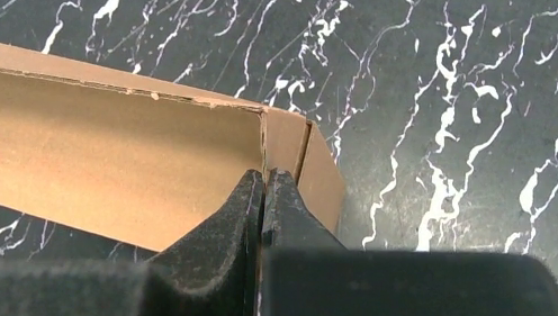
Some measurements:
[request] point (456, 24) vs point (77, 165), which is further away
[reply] point (456, 24)
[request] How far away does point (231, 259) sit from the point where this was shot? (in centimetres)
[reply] 8.1cm
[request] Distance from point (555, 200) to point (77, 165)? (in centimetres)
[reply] 29.9cm
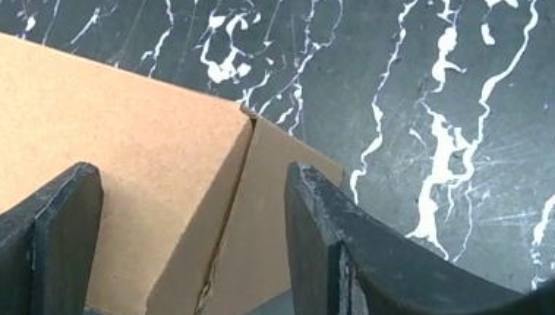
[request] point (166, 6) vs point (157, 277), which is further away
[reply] point (166, 6)
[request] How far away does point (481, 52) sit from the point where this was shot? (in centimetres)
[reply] 33.1cm
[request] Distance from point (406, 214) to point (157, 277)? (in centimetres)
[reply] 20.9cm
